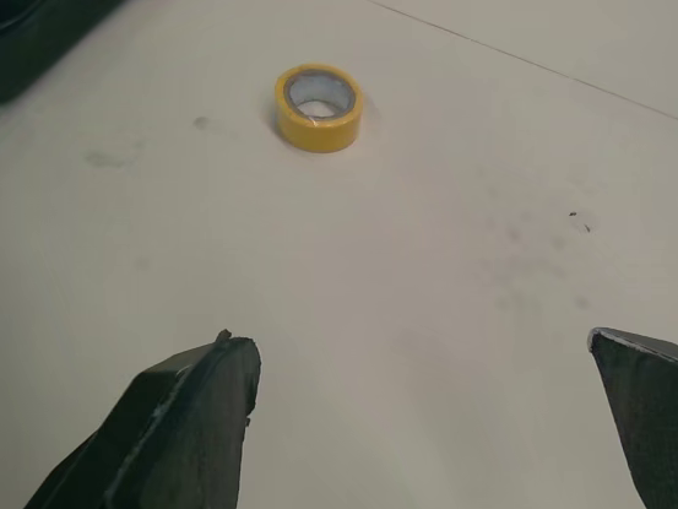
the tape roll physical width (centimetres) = 4.3
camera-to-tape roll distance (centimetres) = 26.4
